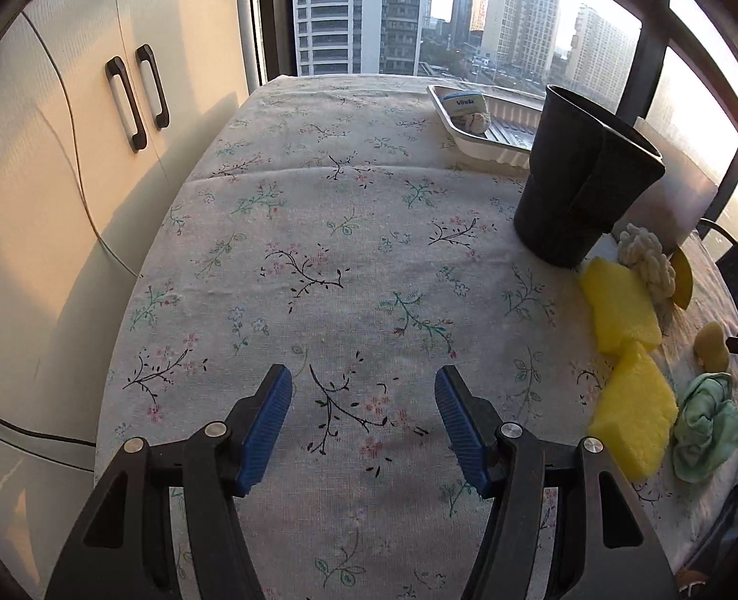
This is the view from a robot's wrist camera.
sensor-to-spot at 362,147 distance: 10 inches
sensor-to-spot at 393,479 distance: 4 inches
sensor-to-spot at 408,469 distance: 5 inches
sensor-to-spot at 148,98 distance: 9 inches
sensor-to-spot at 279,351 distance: 6 inches
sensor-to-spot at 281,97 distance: 14 inches
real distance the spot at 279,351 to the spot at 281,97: 16 inches
